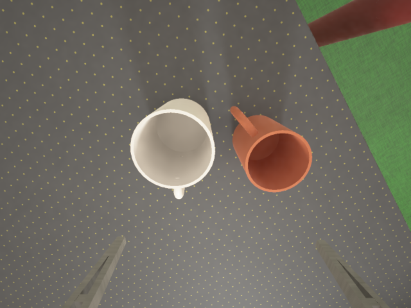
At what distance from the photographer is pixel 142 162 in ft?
0.732

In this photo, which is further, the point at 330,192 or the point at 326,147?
the point at 330,192

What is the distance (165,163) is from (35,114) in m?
0.217

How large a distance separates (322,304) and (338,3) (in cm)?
104.2

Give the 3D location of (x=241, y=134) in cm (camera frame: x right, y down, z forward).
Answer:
(4.8, -2.6, 27.5)

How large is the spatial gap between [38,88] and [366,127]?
1.241 metres

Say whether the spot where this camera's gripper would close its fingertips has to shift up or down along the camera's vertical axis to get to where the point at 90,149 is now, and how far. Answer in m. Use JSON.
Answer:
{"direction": "up", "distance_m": 0.049}

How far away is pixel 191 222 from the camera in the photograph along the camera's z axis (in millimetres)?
376

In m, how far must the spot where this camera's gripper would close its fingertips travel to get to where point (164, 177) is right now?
0.148

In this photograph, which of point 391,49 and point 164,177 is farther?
point 391,49

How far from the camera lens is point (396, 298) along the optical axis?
1.509ft

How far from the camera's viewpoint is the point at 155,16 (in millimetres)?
263

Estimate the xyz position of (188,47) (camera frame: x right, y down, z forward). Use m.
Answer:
(-0.022, -0.145, 0.276)

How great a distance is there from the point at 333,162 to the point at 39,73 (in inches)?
18.38

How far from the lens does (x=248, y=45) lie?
277mm

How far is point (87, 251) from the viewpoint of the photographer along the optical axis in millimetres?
395

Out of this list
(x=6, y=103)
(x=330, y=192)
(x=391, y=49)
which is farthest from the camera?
(x=391, y=49)

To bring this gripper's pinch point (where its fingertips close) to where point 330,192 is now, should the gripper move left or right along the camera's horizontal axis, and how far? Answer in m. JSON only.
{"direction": "right", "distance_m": 0.215}

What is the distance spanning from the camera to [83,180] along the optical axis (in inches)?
13.45

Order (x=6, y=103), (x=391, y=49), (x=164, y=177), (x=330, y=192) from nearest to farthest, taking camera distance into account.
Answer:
(x=164, y=177) < (x=6, y=103) < (x=330, y=192) < (x=391, y=49)

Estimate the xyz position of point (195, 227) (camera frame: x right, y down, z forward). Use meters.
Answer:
(-0.019, 0.139, 0.381)

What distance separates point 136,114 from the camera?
30.6 cm

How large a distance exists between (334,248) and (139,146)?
0.424m

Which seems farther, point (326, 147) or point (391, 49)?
point (391, 49)

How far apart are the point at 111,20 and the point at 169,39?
76mm

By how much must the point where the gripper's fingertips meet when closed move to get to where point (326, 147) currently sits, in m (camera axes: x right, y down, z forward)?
(0.189, -0.053, 0.233)

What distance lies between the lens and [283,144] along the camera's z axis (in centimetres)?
29.9
